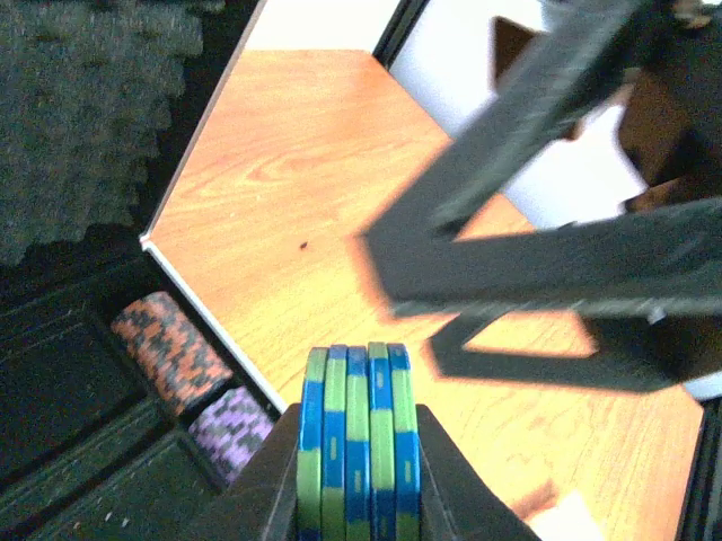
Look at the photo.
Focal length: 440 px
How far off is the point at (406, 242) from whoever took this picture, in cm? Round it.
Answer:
8 centimetres.
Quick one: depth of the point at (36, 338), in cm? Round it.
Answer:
25 centimetres.
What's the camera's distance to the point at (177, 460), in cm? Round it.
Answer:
25 centimetres.
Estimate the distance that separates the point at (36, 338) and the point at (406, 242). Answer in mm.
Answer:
263 millimetres.
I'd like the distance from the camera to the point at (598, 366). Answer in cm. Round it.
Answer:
15 centimetres.
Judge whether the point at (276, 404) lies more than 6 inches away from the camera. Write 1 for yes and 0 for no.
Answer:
1
